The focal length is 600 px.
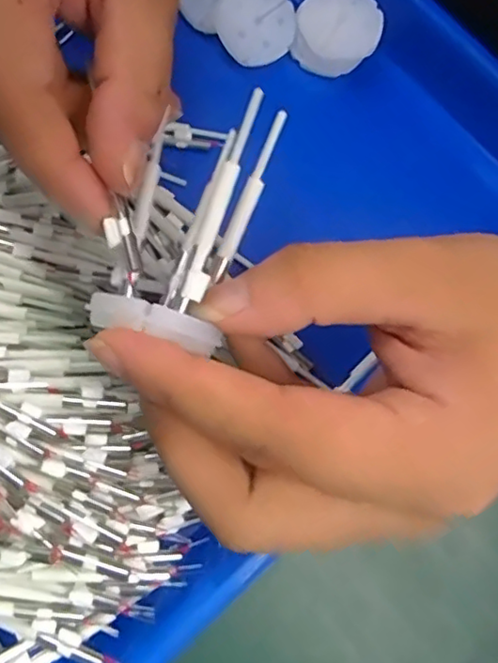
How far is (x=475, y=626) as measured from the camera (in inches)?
10.83

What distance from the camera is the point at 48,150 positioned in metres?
0.148

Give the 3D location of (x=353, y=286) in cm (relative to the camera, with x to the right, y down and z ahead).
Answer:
(2.5, -1.3, 16.4)

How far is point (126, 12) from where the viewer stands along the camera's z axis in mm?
156

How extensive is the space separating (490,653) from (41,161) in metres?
0.248

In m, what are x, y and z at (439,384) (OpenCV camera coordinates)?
(0.044, 0.011, 0.163)

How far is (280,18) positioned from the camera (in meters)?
0.273

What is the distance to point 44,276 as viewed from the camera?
0.232 meters

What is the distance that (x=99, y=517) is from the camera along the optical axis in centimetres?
20.4

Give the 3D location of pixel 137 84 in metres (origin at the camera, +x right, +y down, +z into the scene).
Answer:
(-0.031, -0.068, 0.155)

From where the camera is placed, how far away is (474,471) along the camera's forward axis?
6.25 inches

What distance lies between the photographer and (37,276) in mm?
231

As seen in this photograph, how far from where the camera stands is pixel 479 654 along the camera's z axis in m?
0.270

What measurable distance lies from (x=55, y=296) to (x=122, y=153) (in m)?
0.097
